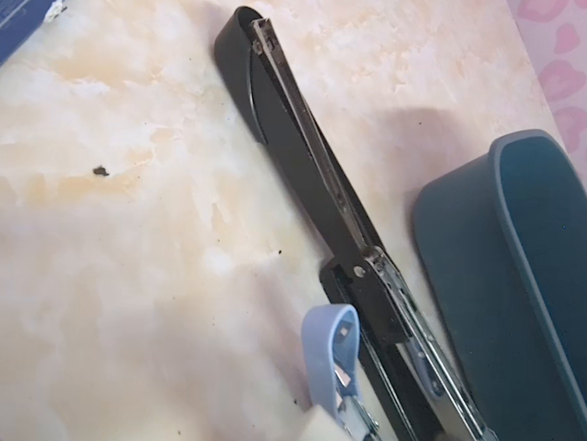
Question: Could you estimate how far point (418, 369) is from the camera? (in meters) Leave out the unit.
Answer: 0.257

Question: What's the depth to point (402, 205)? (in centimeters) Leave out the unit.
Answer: 34.1

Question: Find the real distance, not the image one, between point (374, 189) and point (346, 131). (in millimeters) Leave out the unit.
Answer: 42

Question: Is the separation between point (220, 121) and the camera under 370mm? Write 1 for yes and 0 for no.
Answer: 1

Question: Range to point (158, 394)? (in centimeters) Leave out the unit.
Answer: 17.3

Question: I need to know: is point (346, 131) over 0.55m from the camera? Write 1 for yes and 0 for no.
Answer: 0

